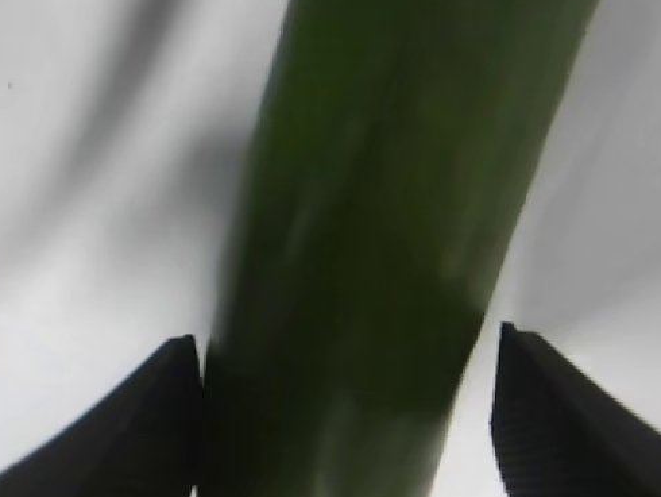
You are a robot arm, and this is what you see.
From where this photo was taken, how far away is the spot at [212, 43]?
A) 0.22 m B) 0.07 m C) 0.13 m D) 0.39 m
C
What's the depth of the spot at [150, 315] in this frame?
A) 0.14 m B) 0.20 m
A
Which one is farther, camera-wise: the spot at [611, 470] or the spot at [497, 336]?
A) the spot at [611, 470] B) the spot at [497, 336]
B
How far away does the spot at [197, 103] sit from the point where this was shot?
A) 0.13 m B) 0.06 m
A
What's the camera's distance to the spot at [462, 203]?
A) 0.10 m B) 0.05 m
A
